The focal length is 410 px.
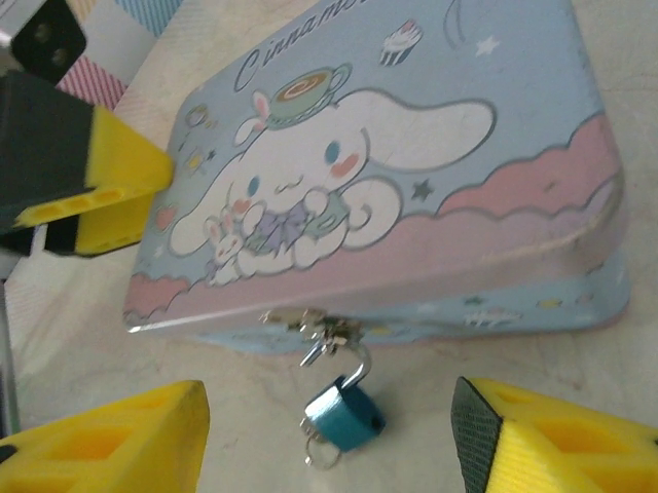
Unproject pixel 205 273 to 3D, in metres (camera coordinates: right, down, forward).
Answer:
(-0.041, 0.009, 0.139)

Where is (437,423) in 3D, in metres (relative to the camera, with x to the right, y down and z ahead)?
(0.042, 0.064, 0.147)

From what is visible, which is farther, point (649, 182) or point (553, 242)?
point (649, 182)

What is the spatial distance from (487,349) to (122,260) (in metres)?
0.321

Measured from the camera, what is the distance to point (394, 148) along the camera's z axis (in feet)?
0.352

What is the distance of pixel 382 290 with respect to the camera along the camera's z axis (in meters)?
0.097

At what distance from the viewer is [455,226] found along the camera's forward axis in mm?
88

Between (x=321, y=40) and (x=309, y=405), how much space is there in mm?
138

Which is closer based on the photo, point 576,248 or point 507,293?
point 576,248

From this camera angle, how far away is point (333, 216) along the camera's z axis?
4.41 inches

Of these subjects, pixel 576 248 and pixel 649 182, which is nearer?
pixel 576 248

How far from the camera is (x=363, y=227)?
10.4cm

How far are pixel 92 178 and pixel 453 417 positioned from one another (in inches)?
5.90

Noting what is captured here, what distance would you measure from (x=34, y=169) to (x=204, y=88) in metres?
0.087

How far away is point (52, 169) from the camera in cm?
15.1

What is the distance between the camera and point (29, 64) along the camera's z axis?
0.199 meters

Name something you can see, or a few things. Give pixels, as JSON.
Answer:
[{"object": "tiny silvery ring", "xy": [317, 452]}]

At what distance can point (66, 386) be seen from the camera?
0.332 meters
